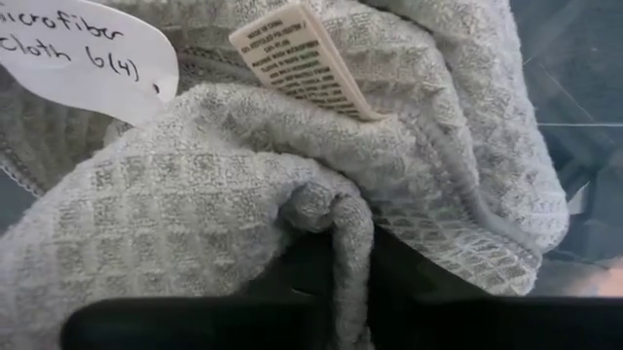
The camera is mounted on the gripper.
The straight-line distance between the grey waffle-weave towel at x=243, y=185 and pixel x=373, y=149 is 3.3 centimetres.
The grey waffle-weave towel at x=243, y=185 appears at a camera distance of 7.1 centimetres.
From the lens, pixel x=524, y=186 is about 9.2 centimetres away.
